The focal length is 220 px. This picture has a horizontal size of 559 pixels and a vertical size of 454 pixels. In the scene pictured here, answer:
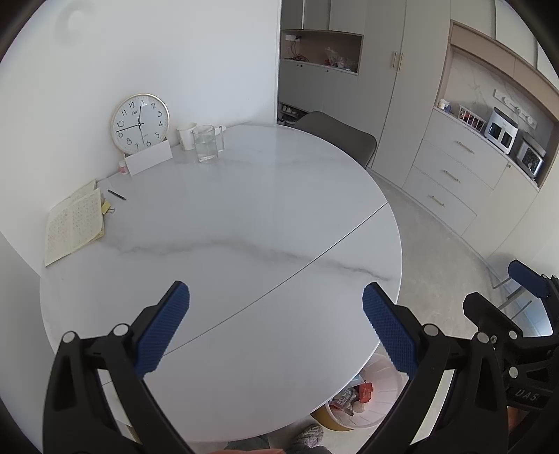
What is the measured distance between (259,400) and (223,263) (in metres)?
0.30

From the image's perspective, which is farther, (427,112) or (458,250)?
(458,250)

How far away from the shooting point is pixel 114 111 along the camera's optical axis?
561 mm

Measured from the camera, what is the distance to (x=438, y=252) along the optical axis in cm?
140.8

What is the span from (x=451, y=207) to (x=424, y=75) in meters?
1.18

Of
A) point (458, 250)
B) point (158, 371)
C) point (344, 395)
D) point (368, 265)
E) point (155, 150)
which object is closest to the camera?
point (158, 371)

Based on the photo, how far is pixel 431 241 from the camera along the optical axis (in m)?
1.49

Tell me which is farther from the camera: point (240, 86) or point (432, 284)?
point (432, 284)

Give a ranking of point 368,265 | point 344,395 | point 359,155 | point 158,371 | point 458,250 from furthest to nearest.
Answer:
point 458,250
point 359,155
point 344,395
point 368,265
point 158,371

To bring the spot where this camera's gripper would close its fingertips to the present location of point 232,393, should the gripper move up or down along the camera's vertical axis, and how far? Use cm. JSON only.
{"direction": "down", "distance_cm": 25.1}

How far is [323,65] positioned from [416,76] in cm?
110.3

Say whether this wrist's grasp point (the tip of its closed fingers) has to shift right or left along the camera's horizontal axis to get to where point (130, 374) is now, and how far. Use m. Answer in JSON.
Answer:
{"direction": "left", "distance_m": 0.046}

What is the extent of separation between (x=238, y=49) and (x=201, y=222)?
0.81m

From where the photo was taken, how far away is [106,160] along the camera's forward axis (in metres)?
0.66

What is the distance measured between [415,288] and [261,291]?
1.30 meters

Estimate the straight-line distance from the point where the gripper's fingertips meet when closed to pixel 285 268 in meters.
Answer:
0.34

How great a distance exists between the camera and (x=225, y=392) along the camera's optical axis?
0.932 ft

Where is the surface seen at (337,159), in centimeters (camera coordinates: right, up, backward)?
(24.2, 26.4, -78.4)

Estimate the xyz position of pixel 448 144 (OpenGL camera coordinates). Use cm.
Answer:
(142.7, 68.7, -123.9)

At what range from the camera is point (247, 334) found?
0.36 meters

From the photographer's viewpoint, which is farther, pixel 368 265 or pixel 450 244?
pixel 450 244

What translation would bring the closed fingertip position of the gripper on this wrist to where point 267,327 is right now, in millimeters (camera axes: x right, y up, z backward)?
(-14, -153, -243)

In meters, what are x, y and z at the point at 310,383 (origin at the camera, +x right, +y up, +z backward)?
(0.061, -0.273, -0.302)

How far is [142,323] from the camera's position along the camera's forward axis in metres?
0.07

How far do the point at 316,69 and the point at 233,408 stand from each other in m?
2.70

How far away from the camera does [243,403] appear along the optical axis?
27.4 cm

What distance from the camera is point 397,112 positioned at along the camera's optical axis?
59.10 inches
